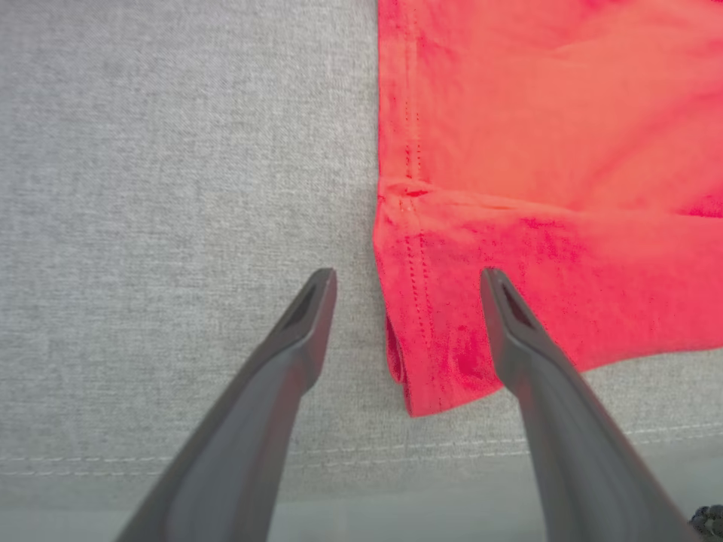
If I'm looking through this camera, how far away is the surface at (23, 395)?
a: 137 mm
b: 22 mm
c: 40 mm
d: 74 mm
a
If I'm looking through this camera, how far away is the surface at (251, 449)?
a: 41 mm
b: 64 mm
c: 17 mm
d: 26 mm
b
If I'm looking through this camera, how far away is the surface at (450, 235)?
a: 129 mm
b: 187 mm
c: 89 mm
d: 272 mm
a
If I'm looking through this camera, how far away is the surface at (480, 248)?
a: 31 mm
b: 130 mm
c: 51 mm
d: 81 mm
b
